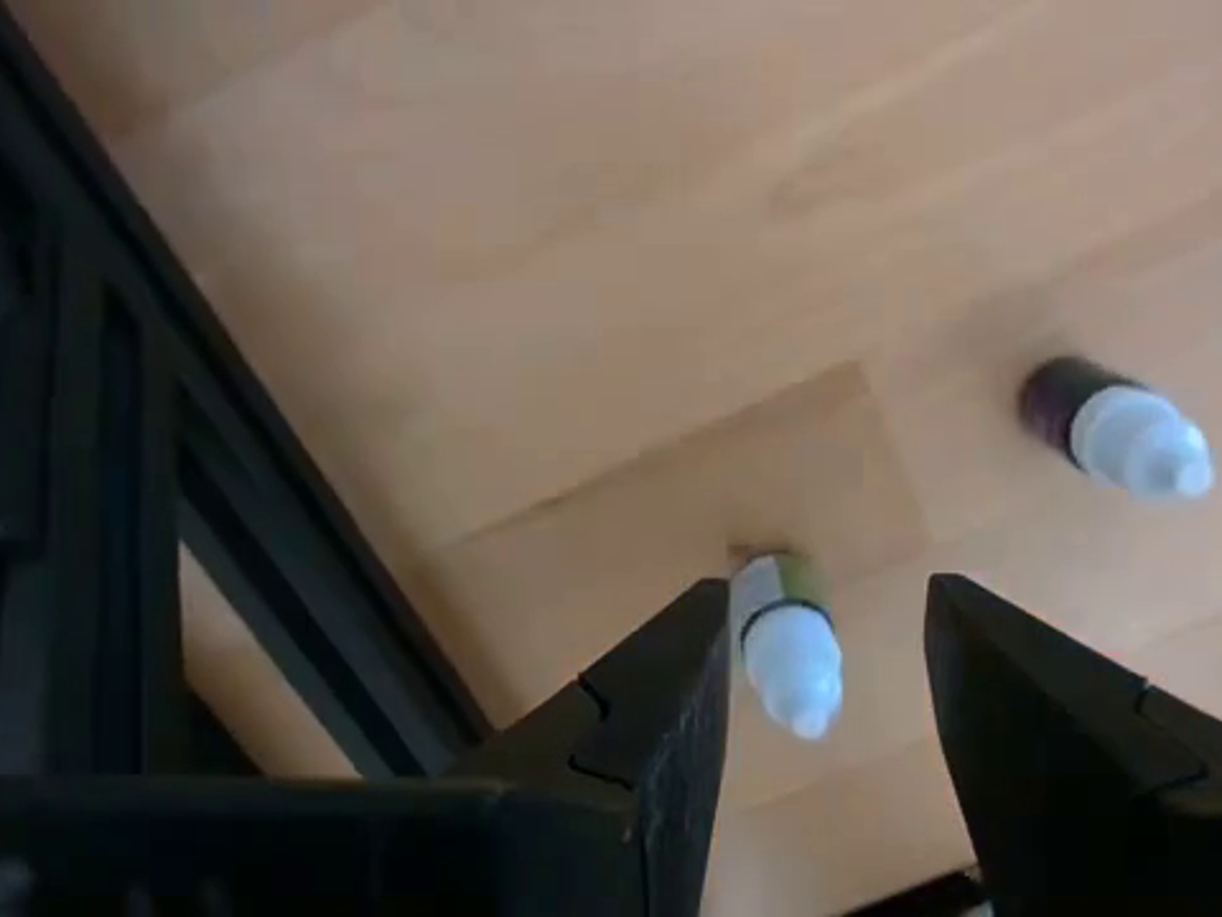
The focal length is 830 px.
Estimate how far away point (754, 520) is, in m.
0.18
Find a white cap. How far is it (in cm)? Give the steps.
Pixel: (790, 648)
Edge pixels: (772, 612), (824, 733)
Size in the image = √((824 - 772)² + (733 - 612)²) = 132 px
Real size ≈ 2.5 cm
Depth = focal length · real size / size in the image = 830 · 2.5 / 132 = 15.7 cm
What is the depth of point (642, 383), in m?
0.17
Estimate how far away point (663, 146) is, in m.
0.15
